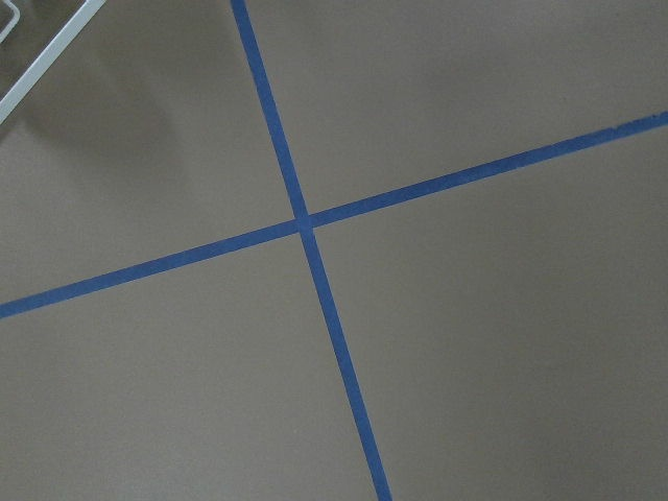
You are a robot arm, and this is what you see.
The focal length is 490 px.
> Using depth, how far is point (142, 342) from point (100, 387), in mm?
They're about 46 millimeters apart.
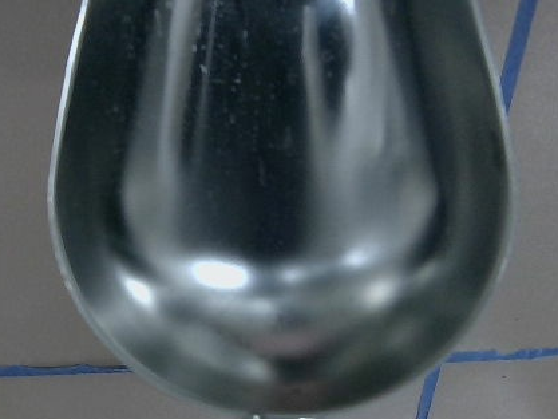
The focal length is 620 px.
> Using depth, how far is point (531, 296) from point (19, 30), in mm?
They're about 372 millimeters apart.
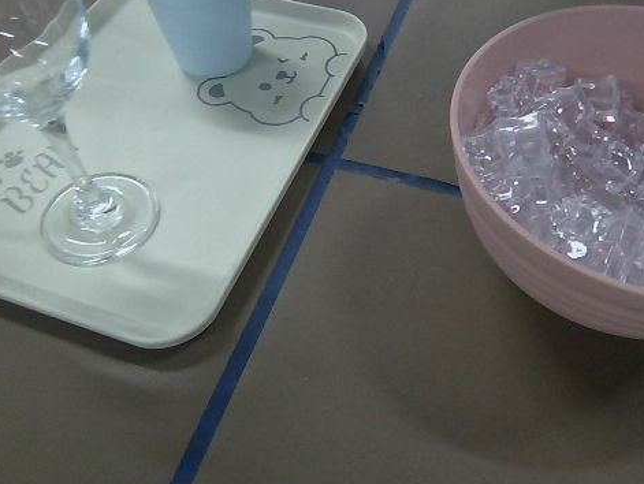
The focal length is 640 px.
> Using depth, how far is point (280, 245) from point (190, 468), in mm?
They're about 136 millimeters apart.
